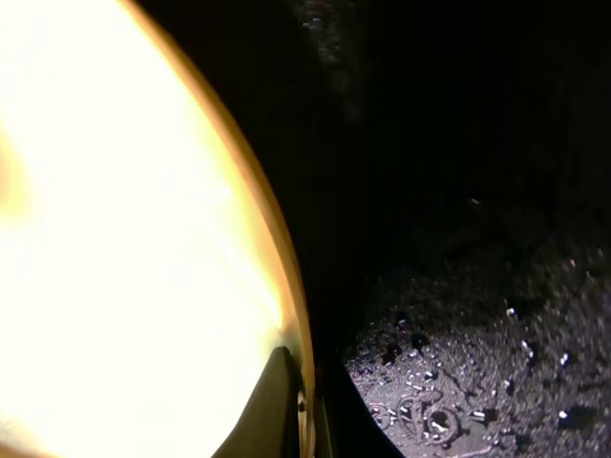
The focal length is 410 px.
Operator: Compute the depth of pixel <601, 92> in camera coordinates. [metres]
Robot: It's roughly 0.066 metres from the lens.
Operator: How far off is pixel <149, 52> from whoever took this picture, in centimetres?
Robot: Depth: 8.1 centimetres.
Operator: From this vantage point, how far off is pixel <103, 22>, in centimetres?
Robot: Estimated at 8.1 centimetres.
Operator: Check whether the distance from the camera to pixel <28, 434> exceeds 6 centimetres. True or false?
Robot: True
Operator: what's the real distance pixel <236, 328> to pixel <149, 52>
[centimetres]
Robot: approx 6.5 centimetres
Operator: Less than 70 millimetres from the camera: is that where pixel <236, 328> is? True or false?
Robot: False
